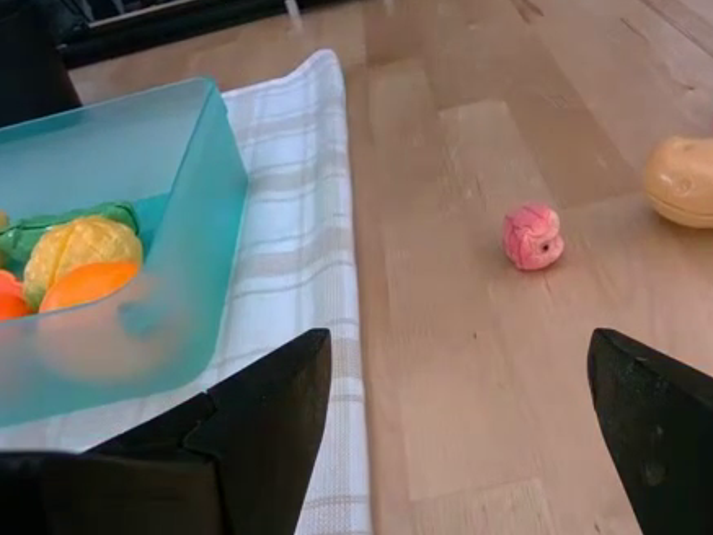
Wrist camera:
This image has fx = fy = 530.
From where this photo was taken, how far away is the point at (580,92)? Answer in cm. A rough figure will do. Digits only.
34
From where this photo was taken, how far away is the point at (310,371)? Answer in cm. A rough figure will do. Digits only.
9
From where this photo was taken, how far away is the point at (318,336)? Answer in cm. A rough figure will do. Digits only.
10
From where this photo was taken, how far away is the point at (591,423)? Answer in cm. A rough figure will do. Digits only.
18
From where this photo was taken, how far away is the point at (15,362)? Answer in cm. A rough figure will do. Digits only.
22
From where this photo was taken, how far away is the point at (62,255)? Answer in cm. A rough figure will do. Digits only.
27
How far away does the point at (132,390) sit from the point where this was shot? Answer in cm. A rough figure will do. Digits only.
24
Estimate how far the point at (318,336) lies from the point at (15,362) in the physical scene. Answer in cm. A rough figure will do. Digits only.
18
